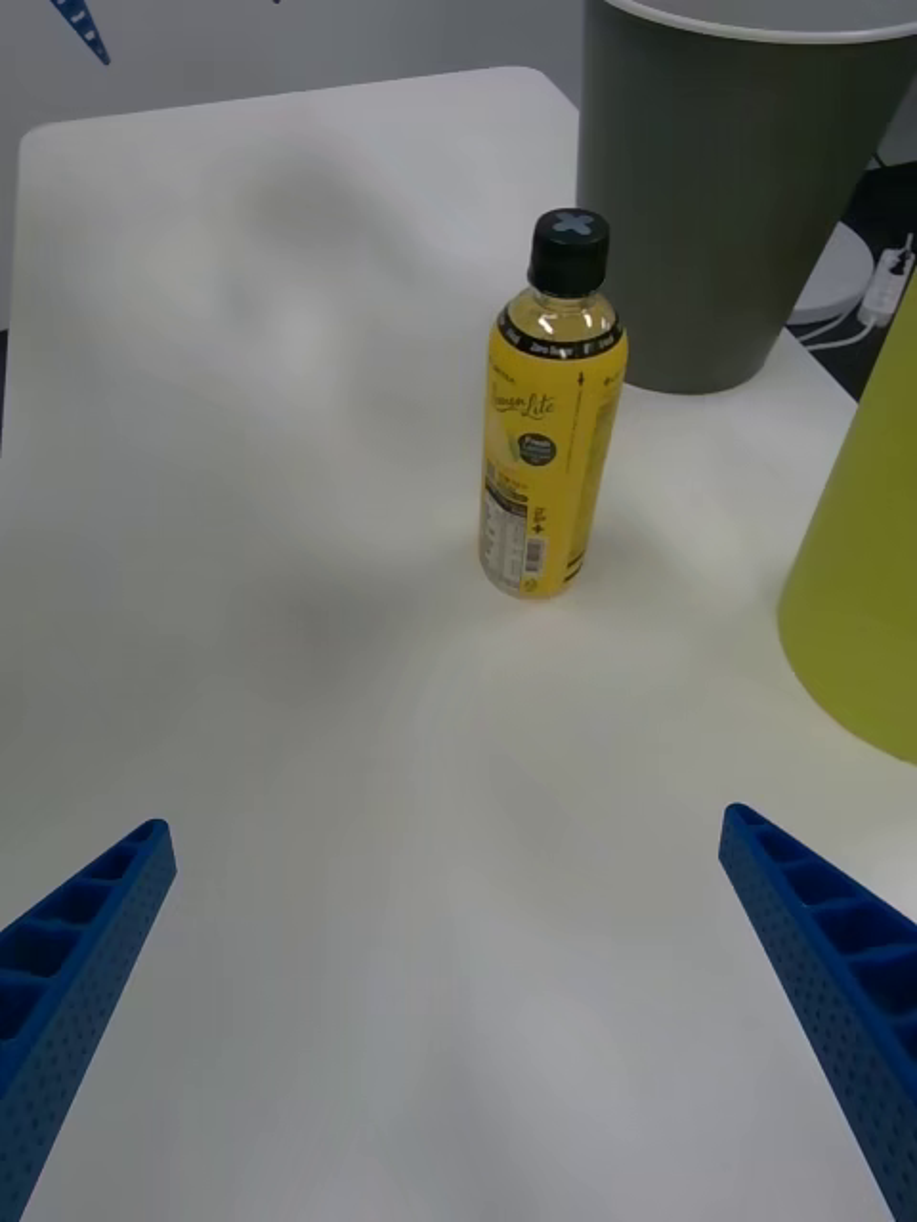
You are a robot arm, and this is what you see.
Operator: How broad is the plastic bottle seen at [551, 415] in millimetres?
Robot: 60 mm
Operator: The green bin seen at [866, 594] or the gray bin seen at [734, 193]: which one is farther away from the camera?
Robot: the gray bin
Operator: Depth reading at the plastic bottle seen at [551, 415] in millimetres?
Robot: 334 mm
